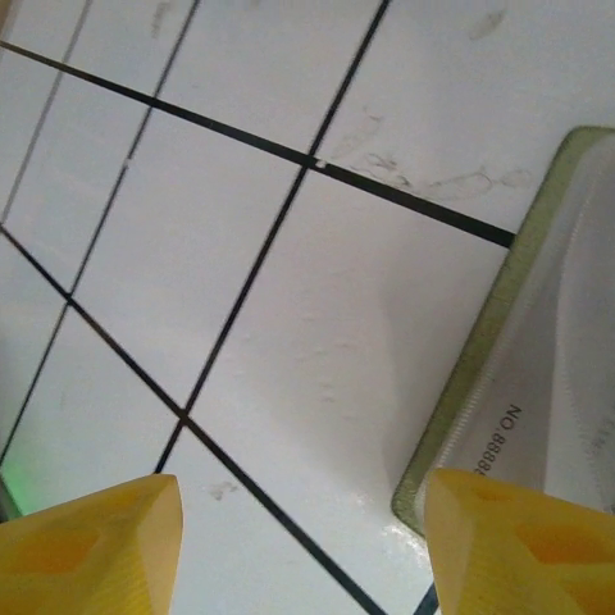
Is the card holder near [597, 295] to the gripper's left or to its right? Tell me briefly.
Pretty sure it's right.
in gripper frame, up/down to the card holder near [597, 295]? No need to be exact. Tell me briefly.
About 29mm up.
50mm forward along the gripper axis — would that still leave it short of the card holder near [597, 295]?
No
